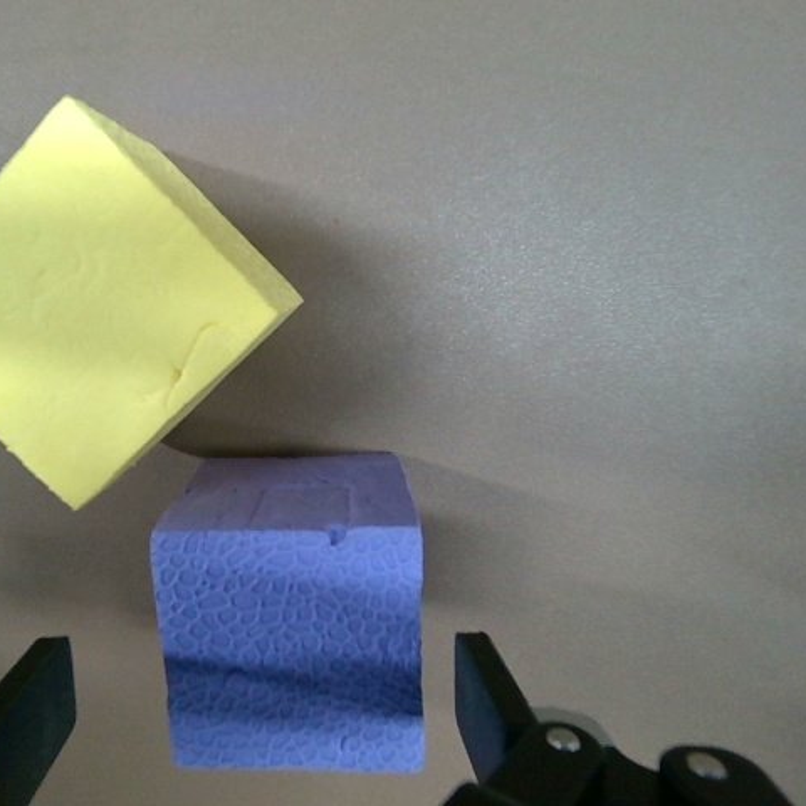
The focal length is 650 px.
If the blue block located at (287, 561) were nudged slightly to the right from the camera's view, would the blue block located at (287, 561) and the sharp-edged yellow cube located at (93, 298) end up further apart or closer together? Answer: further apart
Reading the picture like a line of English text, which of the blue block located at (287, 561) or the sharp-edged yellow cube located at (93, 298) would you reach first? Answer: the sharp-edged yellow cube
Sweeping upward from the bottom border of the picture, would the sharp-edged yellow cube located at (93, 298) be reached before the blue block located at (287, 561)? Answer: no
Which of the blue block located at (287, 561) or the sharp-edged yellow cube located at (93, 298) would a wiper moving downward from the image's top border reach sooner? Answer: the sharp-edged yellow cube
